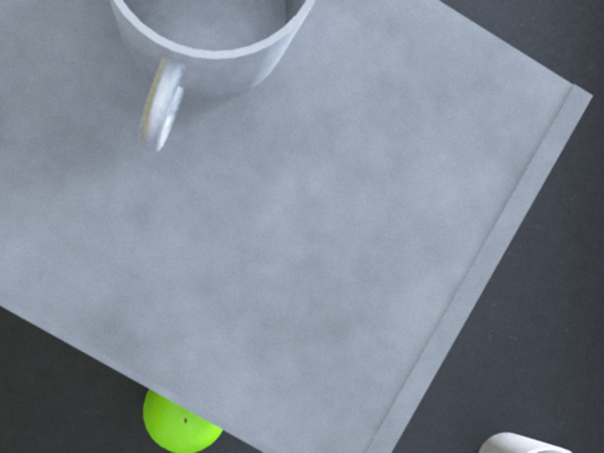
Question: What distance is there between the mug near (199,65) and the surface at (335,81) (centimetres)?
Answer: 12.2

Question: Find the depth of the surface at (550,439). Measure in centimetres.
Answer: 90.5

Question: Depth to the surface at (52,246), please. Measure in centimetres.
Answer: 41.1

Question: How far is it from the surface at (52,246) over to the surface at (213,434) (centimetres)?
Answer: 42.4

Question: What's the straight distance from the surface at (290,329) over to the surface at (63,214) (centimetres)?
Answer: 13.2

